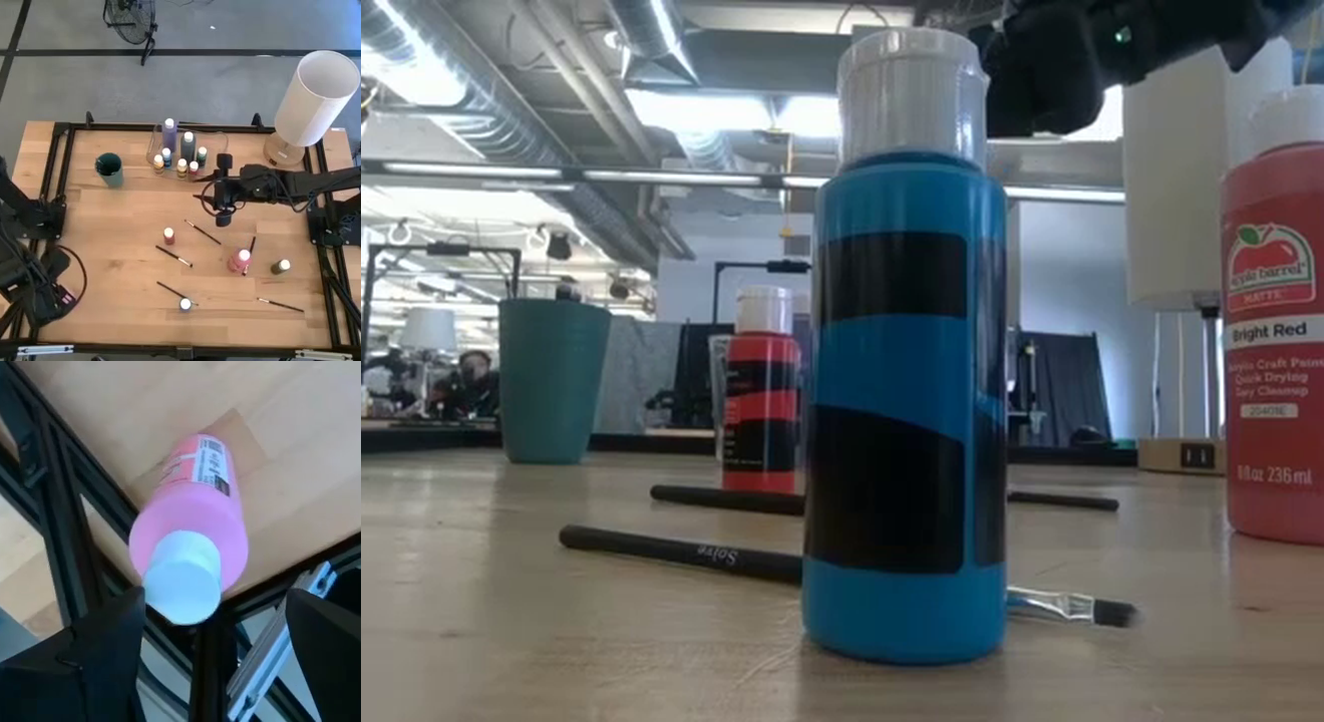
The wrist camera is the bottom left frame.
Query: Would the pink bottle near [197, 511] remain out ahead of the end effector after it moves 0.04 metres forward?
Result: No.
